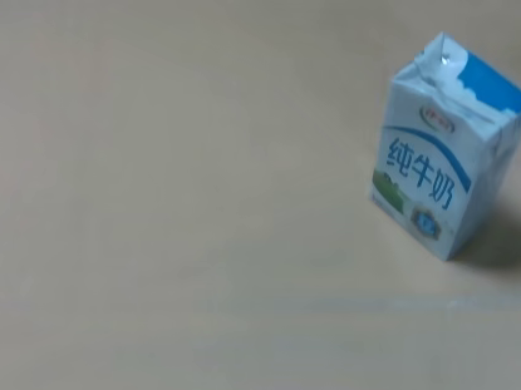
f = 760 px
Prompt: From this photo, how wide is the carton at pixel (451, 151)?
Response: 7.7 cm

